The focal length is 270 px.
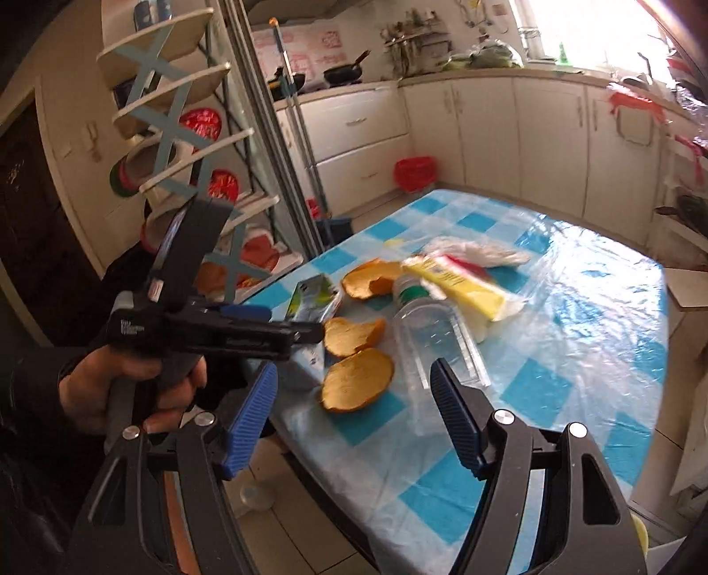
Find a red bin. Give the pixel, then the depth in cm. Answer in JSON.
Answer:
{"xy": [414, 173], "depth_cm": 145.0}

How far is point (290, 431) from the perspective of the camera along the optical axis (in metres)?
0.216

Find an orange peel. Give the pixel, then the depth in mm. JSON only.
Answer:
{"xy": [356, 381], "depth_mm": 229}

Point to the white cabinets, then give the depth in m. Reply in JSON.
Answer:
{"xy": [487, 133], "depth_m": 1.111}

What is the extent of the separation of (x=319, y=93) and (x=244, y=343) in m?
1.411

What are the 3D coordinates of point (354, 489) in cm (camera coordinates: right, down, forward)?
(0.0, 14.2, 16.4)

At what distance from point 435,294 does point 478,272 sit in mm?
120

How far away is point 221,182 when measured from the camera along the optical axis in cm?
52.3

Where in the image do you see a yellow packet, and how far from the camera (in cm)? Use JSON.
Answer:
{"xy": [456, 283], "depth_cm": 27.2}

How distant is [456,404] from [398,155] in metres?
1.736

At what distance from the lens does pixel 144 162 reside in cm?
38.5

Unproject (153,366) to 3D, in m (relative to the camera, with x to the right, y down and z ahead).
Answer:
(-0.121, 0.043, 0.128)

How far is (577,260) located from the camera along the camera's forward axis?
0.287m

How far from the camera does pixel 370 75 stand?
1.661 meters

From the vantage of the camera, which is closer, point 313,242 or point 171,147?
point 171,147

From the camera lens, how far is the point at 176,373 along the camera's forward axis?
6.22 inches

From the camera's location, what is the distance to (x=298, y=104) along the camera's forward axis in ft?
2.411

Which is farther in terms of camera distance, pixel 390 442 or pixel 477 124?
pixel 477 124

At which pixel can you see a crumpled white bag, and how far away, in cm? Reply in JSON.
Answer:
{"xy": [478, 254], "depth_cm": 33.5}

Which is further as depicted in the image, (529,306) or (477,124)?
(477,124)

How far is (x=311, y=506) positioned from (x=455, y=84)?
1.819m

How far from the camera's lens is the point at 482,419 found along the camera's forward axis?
7.6 centimetres
